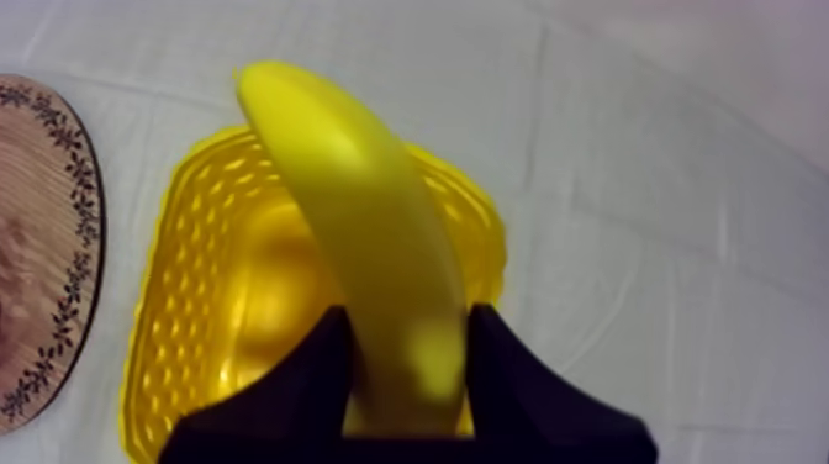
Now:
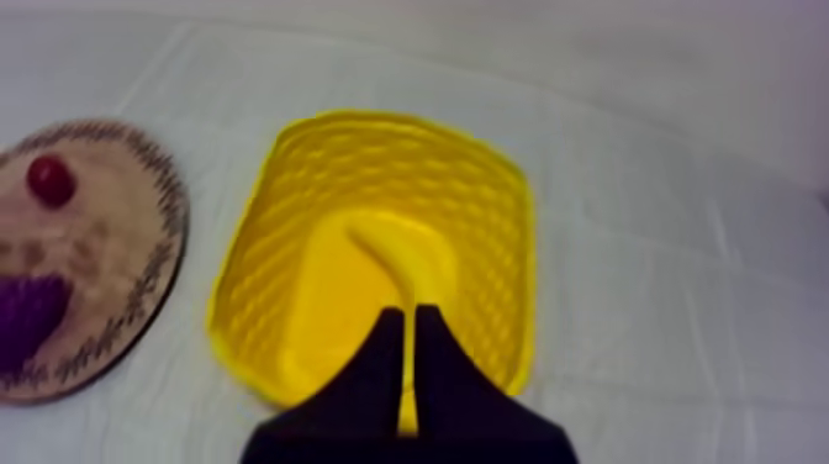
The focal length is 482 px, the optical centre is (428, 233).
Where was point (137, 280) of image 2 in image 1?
[60, 302]
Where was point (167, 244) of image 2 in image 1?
[84, 257]
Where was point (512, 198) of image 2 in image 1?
[481, 237]
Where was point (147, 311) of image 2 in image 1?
[75, 339]
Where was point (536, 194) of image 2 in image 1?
[518, 170]
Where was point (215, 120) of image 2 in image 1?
[131, 66]
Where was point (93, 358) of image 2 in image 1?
[33, 391]
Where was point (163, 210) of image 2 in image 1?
[77, 206]
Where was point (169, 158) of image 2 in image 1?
[79, 133]
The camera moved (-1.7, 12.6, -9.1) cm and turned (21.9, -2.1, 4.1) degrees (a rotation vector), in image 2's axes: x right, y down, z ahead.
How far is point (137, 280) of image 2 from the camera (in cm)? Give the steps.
In image 1: (60, 302)
Lens distortion: too large to triangulate
Depth by eye ≈ 32.5 cm
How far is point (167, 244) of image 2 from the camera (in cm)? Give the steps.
In image 1: (84, 257)
Lens distortion: too large to triangulate
Depth by eye ≈ 34.5 cm
